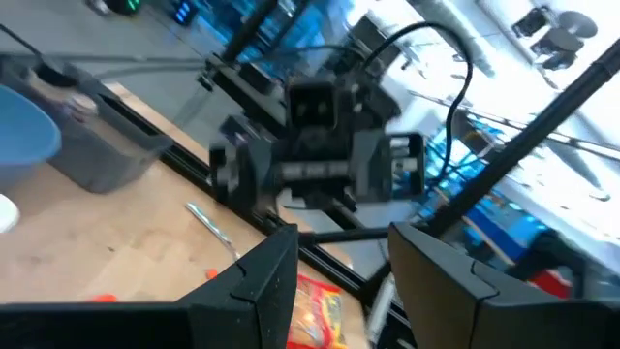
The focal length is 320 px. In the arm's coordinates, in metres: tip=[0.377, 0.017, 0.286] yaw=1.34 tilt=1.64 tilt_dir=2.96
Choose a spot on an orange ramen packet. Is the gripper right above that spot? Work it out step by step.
Orange ramen packet: pixel (315, 331)
Spot straight below the gripper: below the picture
Error right in the picture ≈ 0.186 m
Error up in the picture ≈ 0.296 m
Picture right, in the arm's axes = (cos(yaw), sin(yaw)) = (cos(1.34), sin(1.34)) = (0.229, 0.973)
Picture up, in the arm's axes = (-sin(yaw), cos(yaw)) = (-0.973, 0.229)
Move = error right · picture right + error up · picture up = 0.186 · (0.229, 0.973) + 0.296 · (-0.973, 0.229) = (-0.245, 0.249) m
New position = tip + move = (0.377, 0.017) + (-0.245, 0.249) = (0.132, 0.266) m
Distance to move = √((-0.245)² + 0.249²) = 0.349 m
Lined up (within 0.02 m)? 0.349 ≥ 0.02, so no
